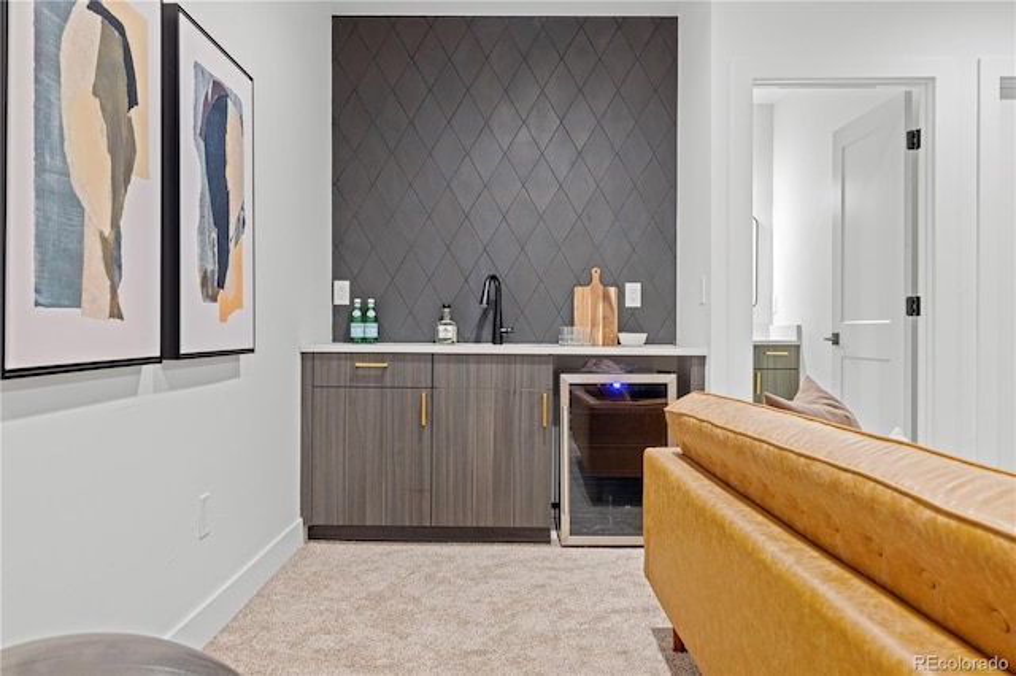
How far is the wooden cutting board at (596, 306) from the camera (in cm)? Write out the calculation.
Opposite edges: (596, 266), (595, 346)
Actual span ~ 40.7 cm
Span in the image = sqrt((596 - 595)**2 + (346 - 266)**2) = 80 px
Focal length ~ 780 px
Depth = focal length * actual span / span in the image = 780 * 40.7 / 80 = 396.8 cm
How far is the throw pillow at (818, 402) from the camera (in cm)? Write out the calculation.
Opposite edges: (763, 397), (859, 422)
Actual span ~ 24.1 cm
Span in the image = sqrt((859 - 763)**2 + (422 - 397)**2) = 99 px
Depth = focal length * actual span / span in the image = 780 * 24.1 / 99 = 189.9 cm
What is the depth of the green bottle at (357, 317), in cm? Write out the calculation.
Opposite edges: (356, 297), (356, 342)
Actual span ~ 23.1 cm
Span in the image = 342 - 297 = 45 px
Depth = focal length * actual span / span in the image = 780 * 23.1 / 45 = 400.4 cm
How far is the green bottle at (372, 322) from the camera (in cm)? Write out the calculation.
Opposite edges: (371, 297), (371, 342)
Actual span ~ 23.0 cm
Span in the image = 342 - 297 = 45 px
Depth = focal length * actual span / span in the image = 780 * 23.0 / 45 = 398.7 cm
